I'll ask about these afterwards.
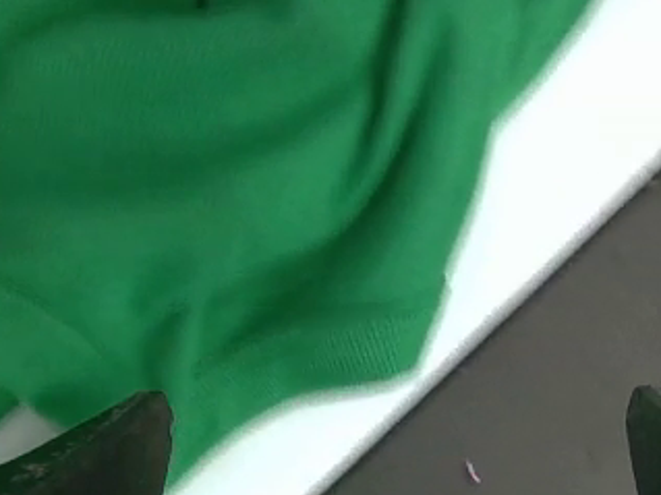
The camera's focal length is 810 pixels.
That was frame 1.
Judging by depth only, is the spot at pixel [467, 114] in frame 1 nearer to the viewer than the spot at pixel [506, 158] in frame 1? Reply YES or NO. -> YES
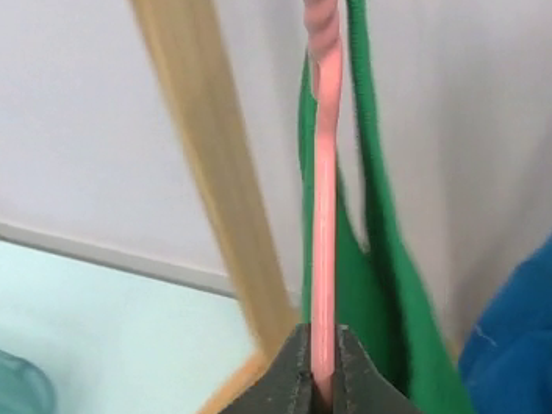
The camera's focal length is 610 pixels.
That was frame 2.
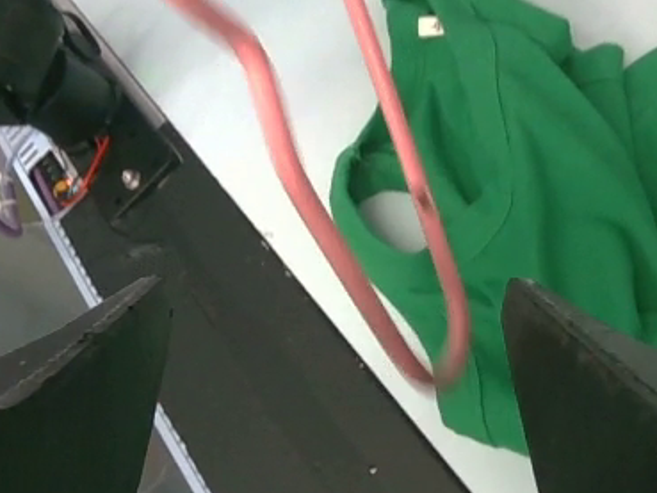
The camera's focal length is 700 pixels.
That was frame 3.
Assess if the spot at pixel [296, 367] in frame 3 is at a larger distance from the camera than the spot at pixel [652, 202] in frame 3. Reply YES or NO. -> YES
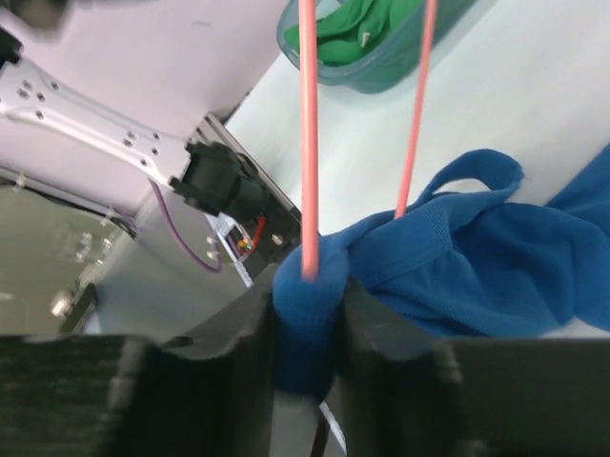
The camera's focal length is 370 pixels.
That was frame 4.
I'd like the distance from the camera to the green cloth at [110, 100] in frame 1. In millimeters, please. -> About 188 mm
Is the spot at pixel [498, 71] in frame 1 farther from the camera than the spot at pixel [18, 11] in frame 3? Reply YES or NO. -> NO
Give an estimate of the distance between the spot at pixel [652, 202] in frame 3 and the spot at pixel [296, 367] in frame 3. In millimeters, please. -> About 219 mm
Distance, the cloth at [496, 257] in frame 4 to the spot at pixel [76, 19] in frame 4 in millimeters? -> About 687 mm
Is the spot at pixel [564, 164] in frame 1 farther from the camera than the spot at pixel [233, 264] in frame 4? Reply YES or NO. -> NO
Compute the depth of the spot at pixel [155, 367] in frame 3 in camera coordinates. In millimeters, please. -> About 144 mm
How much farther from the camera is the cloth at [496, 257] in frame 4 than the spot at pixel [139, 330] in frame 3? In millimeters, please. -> 187 mm
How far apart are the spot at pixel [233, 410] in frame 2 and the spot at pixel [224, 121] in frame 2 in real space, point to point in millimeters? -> About 343 mm
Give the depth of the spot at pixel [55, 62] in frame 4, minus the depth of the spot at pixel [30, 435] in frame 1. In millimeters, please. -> 361 mm
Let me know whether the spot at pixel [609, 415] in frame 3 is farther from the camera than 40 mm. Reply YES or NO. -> YES
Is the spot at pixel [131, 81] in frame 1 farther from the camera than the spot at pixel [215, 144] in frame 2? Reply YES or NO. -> NO
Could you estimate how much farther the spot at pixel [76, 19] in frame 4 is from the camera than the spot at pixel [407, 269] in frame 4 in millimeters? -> About 397 mm
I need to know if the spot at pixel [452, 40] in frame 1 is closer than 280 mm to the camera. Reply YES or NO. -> YES
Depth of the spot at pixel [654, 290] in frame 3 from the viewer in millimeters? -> About 321 mm
